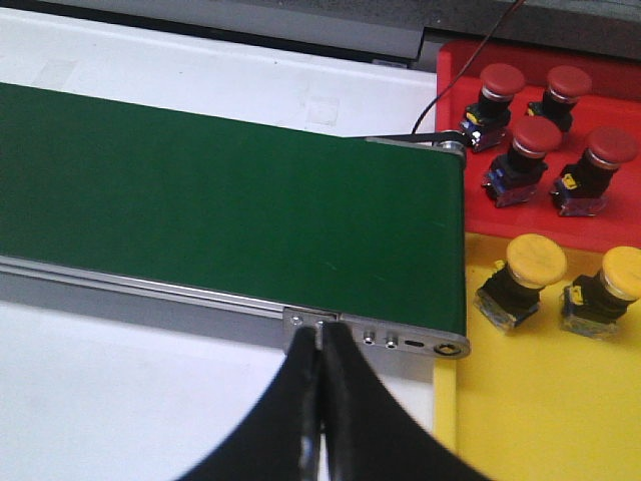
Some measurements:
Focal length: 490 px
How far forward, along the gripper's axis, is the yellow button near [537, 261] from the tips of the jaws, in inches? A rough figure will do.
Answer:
7 inches
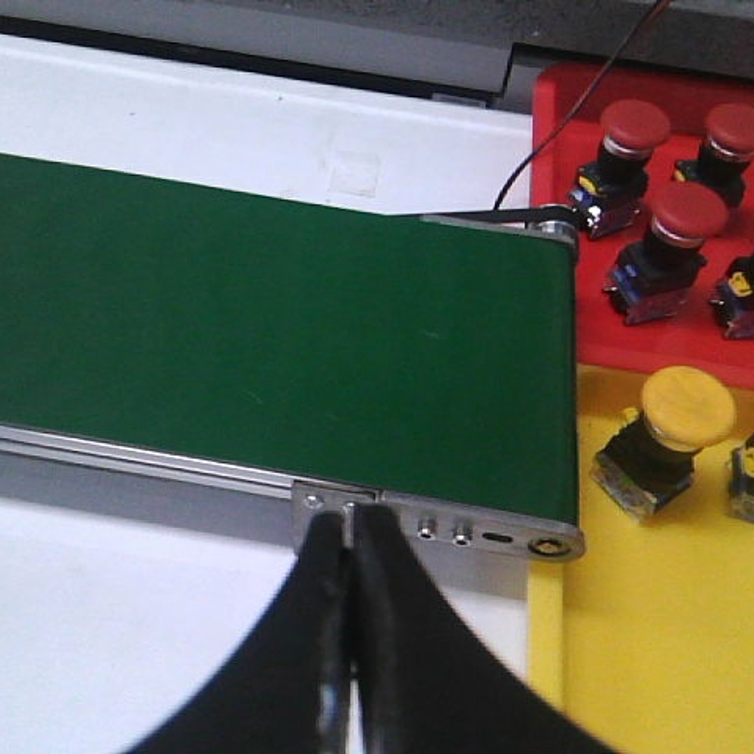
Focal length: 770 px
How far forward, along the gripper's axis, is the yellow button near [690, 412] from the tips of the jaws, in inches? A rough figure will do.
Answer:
7 inches
